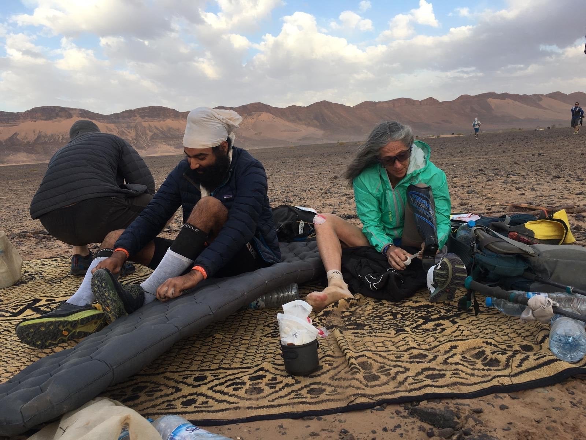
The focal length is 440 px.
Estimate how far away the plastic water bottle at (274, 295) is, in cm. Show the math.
Endpoints: (249, 308), (298, 287)
Real size ≈ 39.5 cm
Apparent size = sqrt((298 - 249)^2 + (308 - 287)^2) = 53 px
Depth = focal length * real size / apparent size = 440 * 39.5 / 53 = 327.9 cm
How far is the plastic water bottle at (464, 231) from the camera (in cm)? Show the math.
Endpoints: (470, 220), (470, 246)
Real size ≈ 18.9 cm
Apparent size = 246 - 220 = 26 px
Depth = focal length * real size / apparent size = 440 * 18.9 / 26 = 319.8 cm
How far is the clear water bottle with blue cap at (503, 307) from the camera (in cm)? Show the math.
Endpoints: (485, 300), (523, 311)
Real size ≈ 24.6 cm
Apparent size = sqrt((523 - 485)^2 + (311 - 300)^2) = 40 px
Depth = focal length * real size / apparent size = 440 * 24.6 / 40 = 270.6 cm
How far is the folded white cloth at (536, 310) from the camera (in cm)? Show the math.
Endpoints: (541, 294), (528, 321)
Real size ≈ 15.9 cm
Apparent size = sqrt((541 - 528)^2 + (321 - 294)^2) = 30 px
Depth = focal length * real size / apparent size = 440 * 15.9 / 30 = 233.2 cm
